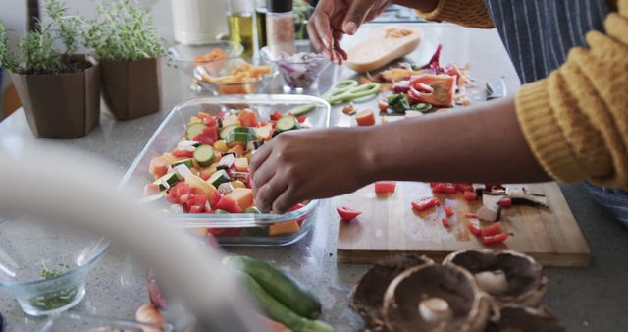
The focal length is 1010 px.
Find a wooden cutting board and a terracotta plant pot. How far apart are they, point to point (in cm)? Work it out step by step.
Wooden cutting board: at (441, 241), depth ≈ 113.6 cm
Terracotta plant pot: at (61, 101), depth ≈ 137.7 cm
Difference in the image plane ≈ 51.8 cm
Depth difference = 137.7 - 113.6 = 24.1 cm
Total distance = sqrt(difference in the image plane^2 + depth difference^2) = sqrt(51.8^2 + 24.1^2) = 57.1 cm
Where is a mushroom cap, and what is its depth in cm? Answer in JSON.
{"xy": [513, 270], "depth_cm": 101.0}
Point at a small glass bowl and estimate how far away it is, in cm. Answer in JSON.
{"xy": [234, 85], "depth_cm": 152.2}
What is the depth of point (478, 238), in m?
1.145
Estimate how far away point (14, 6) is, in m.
1.969
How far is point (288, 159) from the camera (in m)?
1.035
